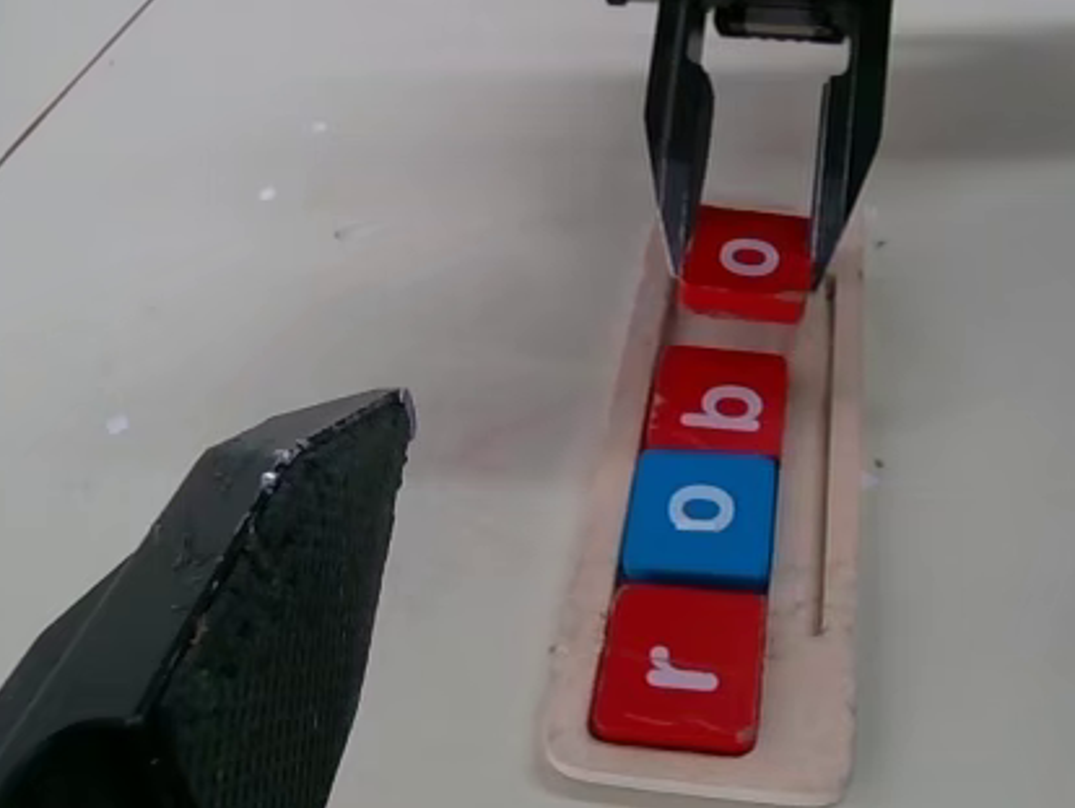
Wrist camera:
- distance camera the blue block
Answer in meters.
- 0.218 meters
- What's the grasp width for the blue block (meters)?
- 0.030 meters
